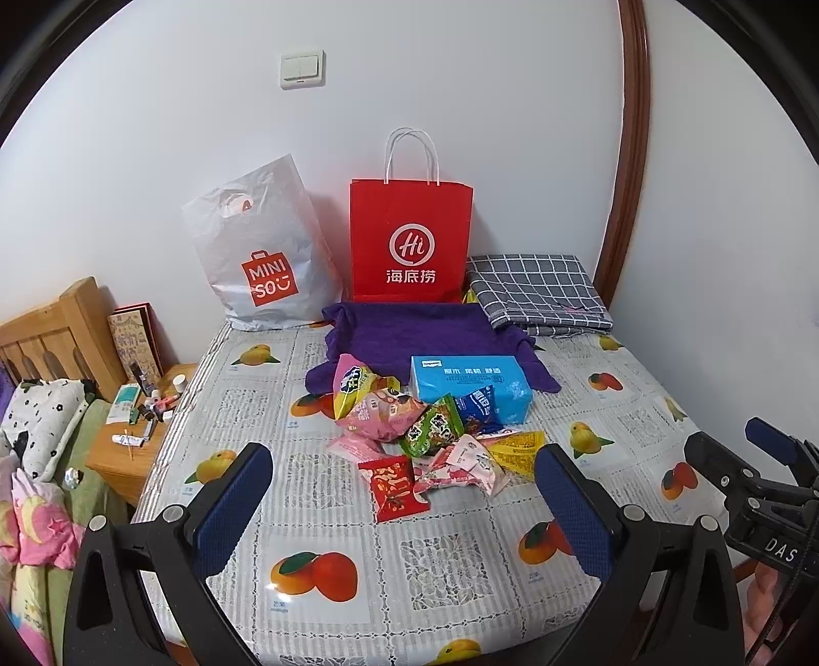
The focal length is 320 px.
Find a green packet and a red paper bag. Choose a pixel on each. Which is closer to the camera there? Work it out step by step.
Green packet: at (439, 426), depth ≈ 35.6 cm
Red paper bag: at (408, 227), depth ≈ 54.0 cm
Compare the depths: 35.6 < 54.0
Closer to the camera: green packet
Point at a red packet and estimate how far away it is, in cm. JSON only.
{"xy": [390, 477], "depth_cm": 30.9}
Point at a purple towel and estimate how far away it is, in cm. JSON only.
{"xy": [382, 334], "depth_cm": 58.0}
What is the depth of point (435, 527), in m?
0.287
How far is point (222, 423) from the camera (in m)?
0.381
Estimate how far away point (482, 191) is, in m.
0.617
